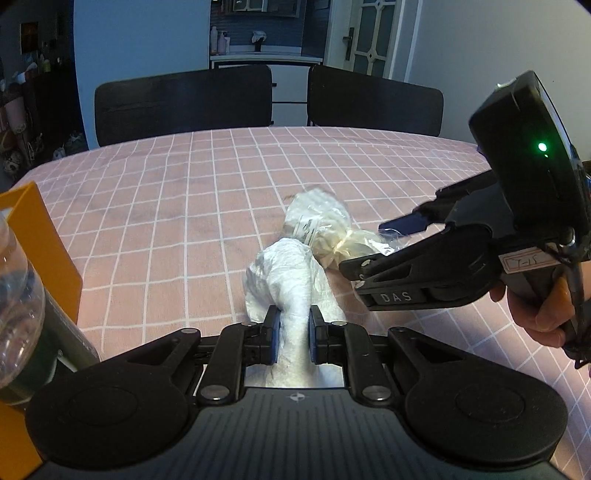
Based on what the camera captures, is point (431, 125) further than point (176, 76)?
Yes

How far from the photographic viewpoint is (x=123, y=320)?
0.626 feet

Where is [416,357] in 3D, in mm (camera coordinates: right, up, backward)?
(35, -33, -72)

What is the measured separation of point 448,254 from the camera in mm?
131

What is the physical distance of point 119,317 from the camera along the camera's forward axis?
0.631ft

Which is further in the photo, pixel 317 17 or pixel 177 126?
pixel 317 17

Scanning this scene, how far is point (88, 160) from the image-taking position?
15.37 inches

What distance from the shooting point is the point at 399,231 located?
9.28 inches

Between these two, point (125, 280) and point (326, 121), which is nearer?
point (125, 280)

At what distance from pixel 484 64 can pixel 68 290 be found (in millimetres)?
1098

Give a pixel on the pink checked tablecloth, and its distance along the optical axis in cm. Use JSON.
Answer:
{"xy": [166, 192], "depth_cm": 32.8}

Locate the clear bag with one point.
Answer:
(317, 225)

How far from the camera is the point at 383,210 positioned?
34.4cm

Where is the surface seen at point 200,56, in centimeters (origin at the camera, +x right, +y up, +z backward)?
(-59.5, 114.3, -130.1)

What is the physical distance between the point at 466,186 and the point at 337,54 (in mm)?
1821

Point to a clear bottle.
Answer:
(14,295)

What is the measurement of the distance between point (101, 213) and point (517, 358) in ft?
1.653

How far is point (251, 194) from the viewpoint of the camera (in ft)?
1.108

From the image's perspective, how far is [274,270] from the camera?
147 millimetres

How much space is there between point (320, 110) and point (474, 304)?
1.838 ft
